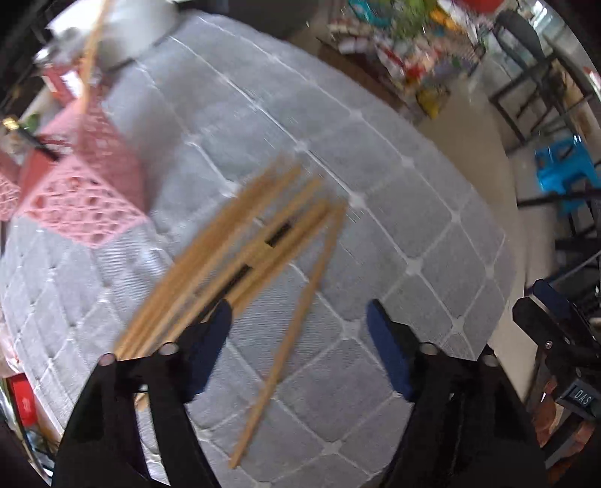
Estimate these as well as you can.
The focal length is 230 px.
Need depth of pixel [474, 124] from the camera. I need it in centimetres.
74.0cm

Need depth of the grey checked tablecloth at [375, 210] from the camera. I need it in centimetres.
17.8cm

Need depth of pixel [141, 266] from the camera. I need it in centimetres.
15.1cm

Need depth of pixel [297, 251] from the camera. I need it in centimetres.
16.5cm

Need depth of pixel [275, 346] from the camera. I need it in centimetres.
14.7cm

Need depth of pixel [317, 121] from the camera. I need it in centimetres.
19.7cm

